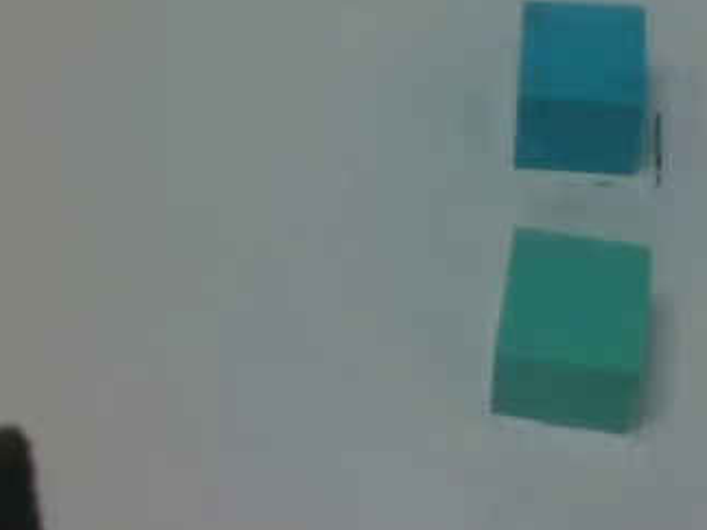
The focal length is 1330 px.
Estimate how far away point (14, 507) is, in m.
0.110
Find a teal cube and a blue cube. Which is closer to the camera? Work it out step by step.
Teal cube: at (574, 316), depth ≈ 36.8 cm
Blue cube: at (581, 123), depth ≈ 42.3 cm
Compare the depths: 36.8 < 42.3
Closer to the camera: teal cube
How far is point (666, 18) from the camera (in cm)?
48.4
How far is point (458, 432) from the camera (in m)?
0.382
